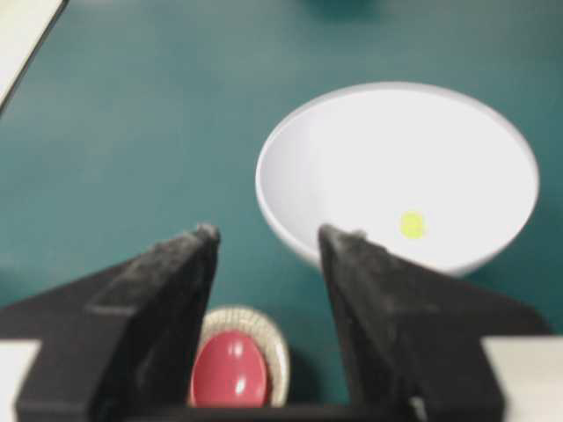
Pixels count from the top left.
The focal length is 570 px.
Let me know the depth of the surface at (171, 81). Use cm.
About 51.9cm from the camera.
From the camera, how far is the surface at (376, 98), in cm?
38.1cm or so.
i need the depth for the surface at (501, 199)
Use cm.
Estimated at 32.8cm.
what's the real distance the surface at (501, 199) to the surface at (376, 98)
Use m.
0.108m
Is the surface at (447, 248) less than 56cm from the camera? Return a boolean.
True
